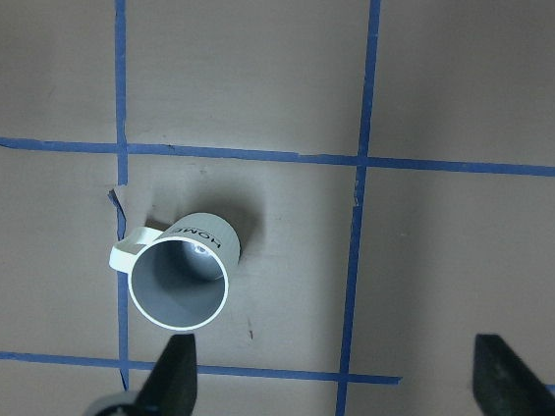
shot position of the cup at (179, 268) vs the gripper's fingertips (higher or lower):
Higher.
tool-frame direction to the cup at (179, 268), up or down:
Down.
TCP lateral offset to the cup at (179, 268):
Left by 135 mm.
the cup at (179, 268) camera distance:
468 mm.
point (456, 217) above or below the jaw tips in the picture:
Above.
